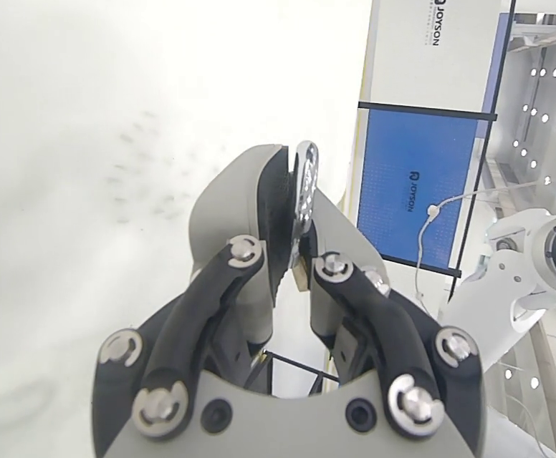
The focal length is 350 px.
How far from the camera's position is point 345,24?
43.0cm

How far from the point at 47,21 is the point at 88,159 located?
5.8 cm

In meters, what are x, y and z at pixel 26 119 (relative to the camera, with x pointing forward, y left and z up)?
(0.127, 0.095, 0.041)

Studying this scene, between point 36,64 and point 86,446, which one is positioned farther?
point 86,446

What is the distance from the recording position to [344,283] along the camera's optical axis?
89mm

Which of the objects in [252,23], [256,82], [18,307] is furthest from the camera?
[256,82]

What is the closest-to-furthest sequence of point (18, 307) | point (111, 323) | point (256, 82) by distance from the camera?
point (18, 307) → point (111, 323) → point (256, 82)

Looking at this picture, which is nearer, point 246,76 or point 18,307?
point 18,307

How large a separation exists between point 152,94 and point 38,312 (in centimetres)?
11.6

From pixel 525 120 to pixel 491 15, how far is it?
6091 millimetres

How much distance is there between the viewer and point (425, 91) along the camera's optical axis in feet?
9.057

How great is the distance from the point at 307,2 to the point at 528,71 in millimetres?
8831

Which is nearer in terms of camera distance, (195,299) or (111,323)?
(195,299)

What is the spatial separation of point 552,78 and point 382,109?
6132mm

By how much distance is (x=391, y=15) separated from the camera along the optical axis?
102.37 inches

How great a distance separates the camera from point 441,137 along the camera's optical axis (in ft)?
9.404

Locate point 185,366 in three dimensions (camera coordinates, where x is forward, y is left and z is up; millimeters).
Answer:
(79, 20, -30)

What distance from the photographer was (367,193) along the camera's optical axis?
3486mm

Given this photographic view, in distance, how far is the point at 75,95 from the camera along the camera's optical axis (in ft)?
0.459

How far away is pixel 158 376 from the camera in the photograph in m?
0.078

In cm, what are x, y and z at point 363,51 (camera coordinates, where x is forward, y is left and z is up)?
(54.7, -14.7, 30.4)

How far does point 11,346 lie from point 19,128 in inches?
3.66

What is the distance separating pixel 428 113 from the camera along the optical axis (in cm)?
283.3
